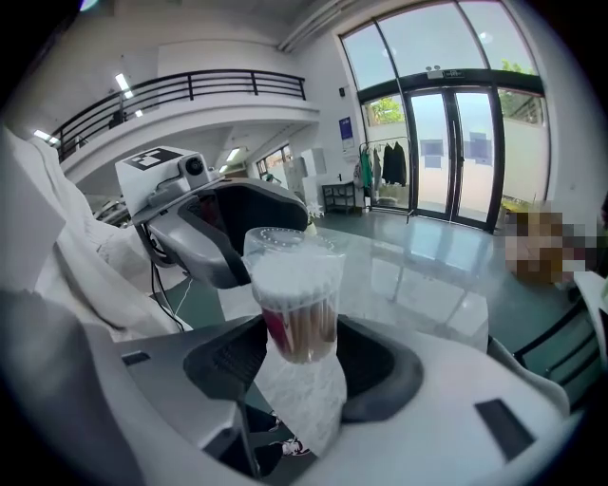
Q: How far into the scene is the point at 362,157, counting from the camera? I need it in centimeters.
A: approximately 237.7 centimeters
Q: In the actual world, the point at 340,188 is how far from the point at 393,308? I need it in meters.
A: approximately 3.213 meters
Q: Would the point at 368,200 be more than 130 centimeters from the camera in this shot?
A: yes
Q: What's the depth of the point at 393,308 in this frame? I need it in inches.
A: approximately 12.6 inches
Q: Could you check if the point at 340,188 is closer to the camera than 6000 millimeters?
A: yes
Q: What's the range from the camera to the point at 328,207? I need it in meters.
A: approximately 3.508 meters
